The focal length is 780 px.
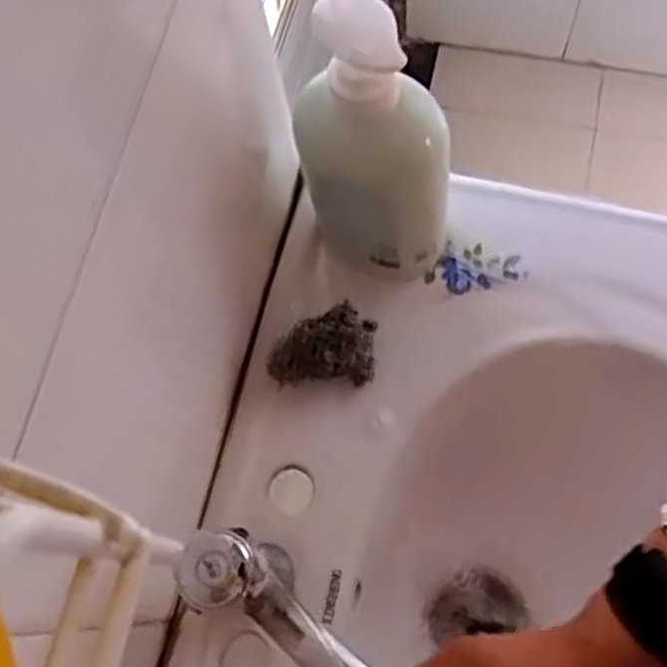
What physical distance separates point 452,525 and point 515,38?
112.7 centimetres

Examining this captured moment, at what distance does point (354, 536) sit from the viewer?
20.45 inches

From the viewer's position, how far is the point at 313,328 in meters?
0.49

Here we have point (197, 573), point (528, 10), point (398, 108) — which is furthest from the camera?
point (528, 10)

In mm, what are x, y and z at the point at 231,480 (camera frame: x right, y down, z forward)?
(-65, 94, 501)

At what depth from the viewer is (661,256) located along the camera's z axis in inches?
21.10

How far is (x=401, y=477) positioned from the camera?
0.53m

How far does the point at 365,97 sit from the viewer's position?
392 mm

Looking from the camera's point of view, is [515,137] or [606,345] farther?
[515,137]

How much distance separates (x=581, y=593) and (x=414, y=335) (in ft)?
0.73

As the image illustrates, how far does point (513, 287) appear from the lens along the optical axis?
1.770 feet

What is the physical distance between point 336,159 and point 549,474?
0.27 m

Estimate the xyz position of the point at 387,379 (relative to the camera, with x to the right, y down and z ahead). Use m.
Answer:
(0.036, 0.031, 0.522)

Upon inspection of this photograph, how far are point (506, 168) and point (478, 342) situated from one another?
986mm

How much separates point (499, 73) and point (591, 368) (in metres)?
1.12

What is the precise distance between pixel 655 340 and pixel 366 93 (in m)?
0.28

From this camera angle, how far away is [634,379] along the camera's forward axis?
509 millimetres

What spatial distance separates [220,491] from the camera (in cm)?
49.9

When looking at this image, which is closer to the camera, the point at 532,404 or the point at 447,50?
the point at 532,404

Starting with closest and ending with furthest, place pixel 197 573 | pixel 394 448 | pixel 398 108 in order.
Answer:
pixel 197 573 → pixel 398 108 → pixel 394 448

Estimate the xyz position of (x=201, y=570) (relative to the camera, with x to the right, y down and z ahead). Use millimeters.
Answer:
(-60, 108, 357)

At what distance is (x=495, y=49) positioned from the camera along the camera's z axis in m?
1.45

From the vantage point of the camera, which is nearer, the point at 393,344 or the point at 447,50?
the point at 393,344
